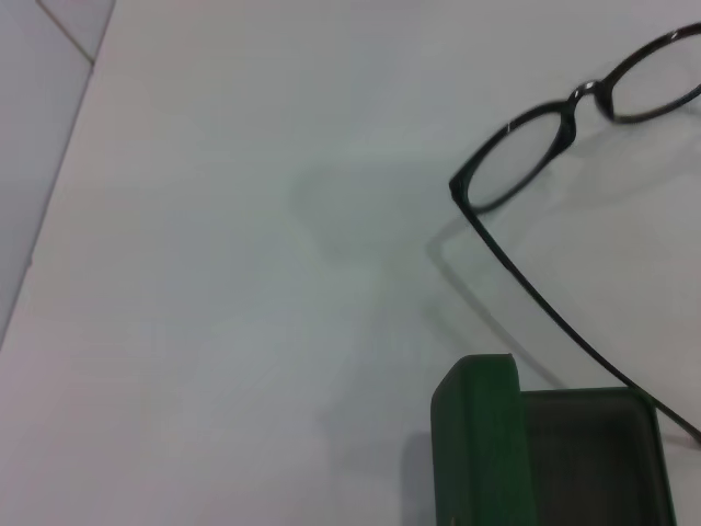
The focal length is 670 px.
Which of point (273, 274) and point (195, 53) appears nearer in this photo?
point (273, 274)

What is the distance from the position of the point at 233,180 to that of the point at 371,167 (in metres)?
0.079

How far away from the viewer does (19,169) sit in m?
0.373

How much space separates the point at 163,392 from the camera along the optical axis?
1.083 ft

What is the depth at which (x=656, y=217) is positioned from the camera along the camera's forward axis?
304 millimetres

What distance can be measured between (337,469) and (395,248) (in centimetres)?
10.9

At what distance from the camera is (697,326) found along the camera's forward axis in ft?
0.920

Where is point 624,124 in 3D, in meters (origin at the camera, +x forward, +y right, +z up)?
(0.326, 0.136, 0.069)

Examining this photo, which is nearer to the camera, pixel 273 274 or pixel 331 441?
pixel 331 441

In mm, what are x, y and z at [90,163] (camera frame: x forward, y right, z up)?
(402, -151, 61)

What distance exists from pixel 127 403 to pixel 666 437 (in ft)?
0.800

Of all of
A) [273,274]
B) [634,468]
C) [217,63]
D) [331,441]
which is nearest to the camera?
[634,468]

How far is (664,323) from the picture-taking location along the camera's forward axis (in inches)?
11.19

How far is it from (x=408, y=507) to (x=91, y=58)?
0.336 meters

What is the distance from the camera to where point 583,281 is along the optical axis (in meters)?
0.300

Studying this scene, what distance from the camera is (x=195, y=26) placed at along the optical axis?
1.405ft

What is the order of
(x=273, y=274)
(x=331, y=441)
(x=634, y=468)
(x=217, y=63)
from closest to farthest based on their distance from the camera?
(x=634, y=468) < (x=331, y=441) < (x=273, y=274) < (x=217, y=63)

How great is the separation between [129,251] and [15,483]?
129mm

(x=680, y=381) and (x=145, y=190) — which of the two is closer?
(x=680, y=381)

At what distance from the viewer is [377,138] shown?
1.179ft

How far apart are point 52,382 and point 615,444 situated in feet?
0.888

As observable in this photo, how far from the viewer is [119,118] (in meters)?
0.411

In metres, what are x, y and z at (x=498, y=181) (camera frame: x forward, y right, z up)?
(0.331, 0.077, 0.042)
